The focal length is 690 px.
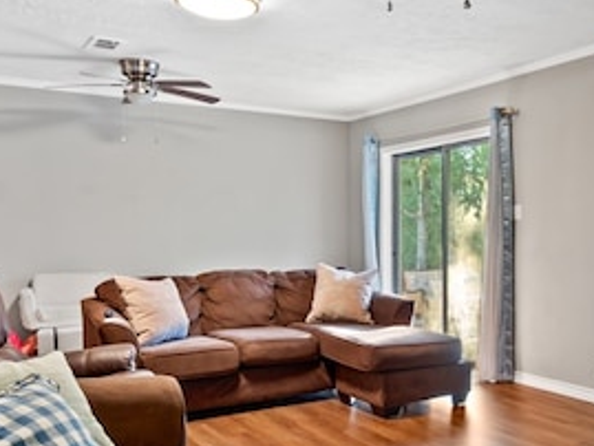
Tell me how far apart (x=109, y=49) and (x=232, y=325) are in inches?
85.1

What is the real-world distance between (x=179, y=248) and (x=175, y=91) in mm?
2001

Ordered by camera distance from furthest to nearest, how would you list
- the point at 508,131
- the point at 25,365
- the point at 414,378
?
1. the point at 508,131
2. the point at 414,378
3. the point at 25,365

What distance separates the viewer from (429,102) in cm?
615

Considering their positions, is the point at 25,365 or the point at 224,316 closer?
the point at 25,365

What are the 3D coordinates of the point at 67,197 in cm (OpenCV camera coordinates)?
(-184, -20, 608)

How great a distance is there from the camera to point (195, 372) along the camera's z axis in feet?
14.6

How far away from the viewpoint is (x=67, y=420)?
190 centimetres

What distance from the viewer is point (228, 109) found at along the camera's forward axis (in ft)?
22.0

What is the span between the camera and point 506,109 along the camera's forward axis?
201 inches

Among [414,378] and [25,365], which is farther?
[414,378]

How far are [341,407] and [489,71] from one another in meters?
2.77

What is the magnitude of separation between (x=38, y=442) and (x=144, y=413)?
2.24ft

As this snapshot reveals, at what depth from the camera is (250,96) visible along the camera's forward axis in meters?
6.33

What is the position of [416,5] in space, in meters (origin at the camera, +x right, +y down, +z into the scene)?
(0.67, -1.19, 3.75)

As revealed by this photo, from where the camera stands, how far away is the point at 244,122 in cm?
679

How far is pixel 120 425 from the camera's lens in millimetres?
2395

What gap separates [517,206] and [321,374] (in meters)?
1.94

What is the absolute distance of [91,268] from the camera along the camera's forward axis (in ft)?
20.1

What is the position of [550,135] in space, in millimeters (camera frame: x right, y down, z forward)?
(1840, -633, 4767)

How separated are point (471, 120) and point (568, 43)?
1.35 meters

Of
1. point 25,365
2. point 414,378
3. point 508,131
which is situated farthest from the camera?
point 508,131

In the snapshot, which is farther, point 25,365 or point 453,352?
point 453,352
